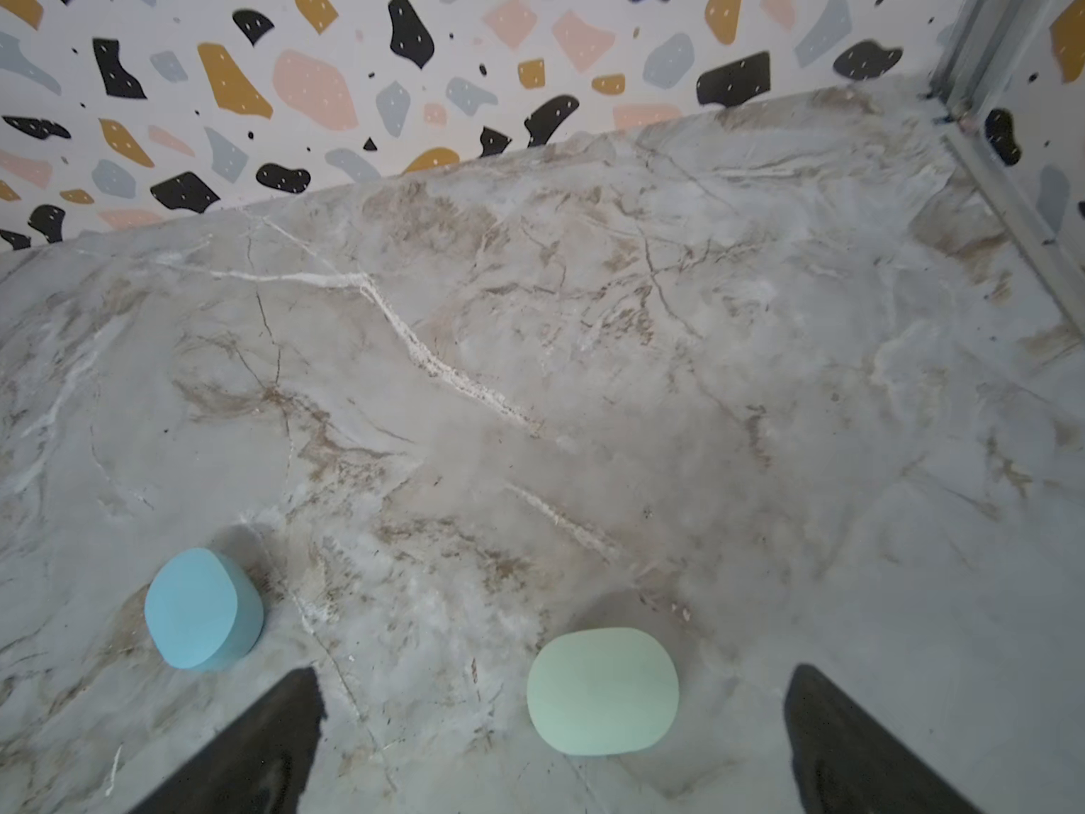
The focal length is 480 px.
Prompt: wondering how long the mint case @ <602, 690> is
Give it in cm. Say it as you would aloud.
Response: Six centimetres

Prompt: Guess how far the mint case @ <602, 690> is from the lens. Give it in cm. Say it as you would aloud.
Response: Eighteen centimetres

